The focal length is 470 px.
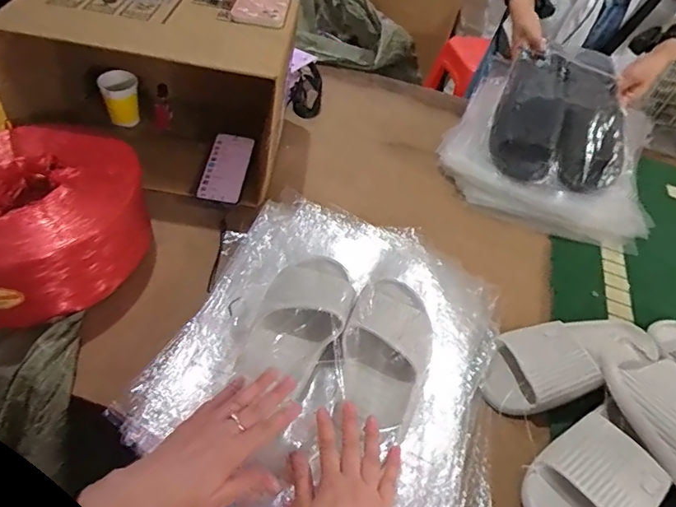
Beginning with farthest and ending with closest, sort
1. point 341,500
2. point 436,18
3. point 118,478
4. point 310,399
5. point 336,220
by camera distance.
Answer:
point 436,18 → point 336,220 → point 310,399 → point 341,500 → point 118,478

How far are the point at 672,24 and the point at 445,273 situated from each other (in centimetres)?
78.3

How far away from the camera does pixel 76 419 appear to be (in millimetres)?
534

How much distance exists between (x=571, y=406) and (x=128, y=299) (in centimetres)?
60.7

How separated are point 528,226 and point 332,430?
1.829ft

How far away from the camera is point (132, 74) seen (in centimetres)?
83.2

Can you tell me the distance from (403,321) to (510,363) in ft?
0.538

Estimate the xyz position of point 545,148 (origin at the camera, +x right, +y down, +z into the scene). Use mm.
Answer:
(393, -201, 928)

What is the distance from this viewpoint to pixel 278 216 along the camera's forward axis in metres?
0.720

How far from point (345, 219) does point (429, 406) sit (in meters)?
0.319

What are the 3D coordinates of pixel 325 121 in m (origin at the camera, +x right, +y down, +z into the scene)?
(-0.028, -0.281, 0.993)

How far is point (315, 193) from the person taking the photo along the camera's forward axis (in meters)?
0.851

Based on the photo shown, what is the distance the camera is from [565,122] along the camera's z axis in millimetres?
926

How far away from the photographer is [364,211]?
0.859m

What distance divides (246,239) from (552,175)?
0.602 metres

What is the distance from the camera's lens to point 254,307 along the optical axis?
0.612m

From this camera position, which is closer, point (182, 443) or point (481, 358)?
point (182, 443)

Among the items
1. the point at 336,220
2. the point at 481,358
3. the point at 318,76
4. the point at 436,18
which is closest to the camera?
the point at 481,358

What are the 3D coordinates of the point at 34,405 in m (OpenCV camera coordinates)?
(-0.359, 0.180, 0.522)

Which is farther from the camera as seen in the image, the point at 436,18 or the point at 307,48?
the point at 436,18

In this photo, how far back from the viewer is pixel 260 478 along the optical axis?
0.436m

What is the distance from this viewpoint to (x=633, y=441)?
0.540 meters

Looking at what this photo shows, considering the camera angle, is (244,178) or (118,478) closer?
(118,478)
